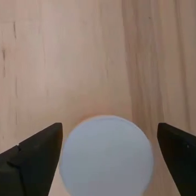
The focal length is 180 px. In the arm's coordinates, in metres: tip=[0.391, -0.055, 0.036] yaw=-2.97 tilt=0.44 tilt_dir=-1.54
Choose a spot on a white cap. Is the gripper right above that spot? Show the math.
White cap: at (105, 152)
Spot straight below the gripper: (113, 129)
Gap right in the image ≈ -0.008 m
Gap up in the image ≈ -0.008 m
Image right, in the arm's axes = (cos(yaw), sin(yaw)) = (cos(-2.97), sin(-2.97)) = (-0.985, -0.171)
Image up, in the arm's axes = (-sin(yaw), cos(yaw)) = (0.171, -0.985)
Move = gap right · image right + gap up · image up = -0.008 · (-0.985, -0.171) + (-0.008) · (0.171, -0.985) = (0.007, 0.009) m
Goal = tip + move = (0.391, -0.055) + (0.007, 0.009) = (0.398, -0.046) m
Length of the move = √(0.007² + 0.009²) = 0.011 m
Lined up (within 0.02 m)? 0.011 < 0.02, so yes
